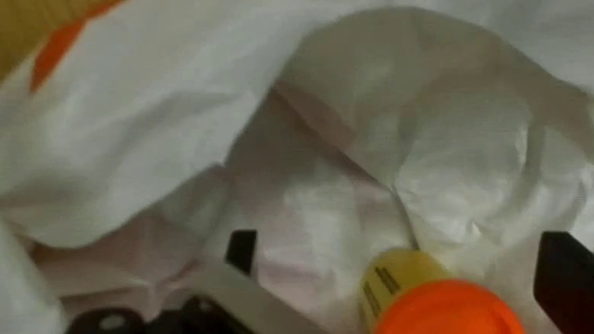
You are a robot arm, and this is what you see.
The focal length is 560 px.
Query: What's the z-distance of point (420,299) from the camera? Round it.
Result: 7 inches.
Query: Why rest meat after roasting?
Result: To help it keep its juices.
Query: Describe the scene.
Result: A crumpled white plastic bag fills most of the view. Near the bottom is a yellow object with dark markings and a round orange top, and dark gripper parts show at the lower edges. A bit of a wood-colored surface is visible in the top left corner.
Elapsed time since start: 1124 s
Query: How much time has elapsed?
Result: 1124 seconds have elapsed since the start.
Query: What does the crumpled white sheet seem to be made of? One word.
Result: Plastic
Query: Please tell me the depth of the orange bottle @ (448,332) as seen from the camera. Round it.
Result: 7 inches.
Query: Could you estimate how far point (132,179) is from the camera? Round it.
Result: 6 inches.
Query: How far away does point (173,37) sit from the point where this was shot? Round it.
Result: 6 inches.
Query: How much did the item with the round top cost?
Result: I can't tell its price from the photo.
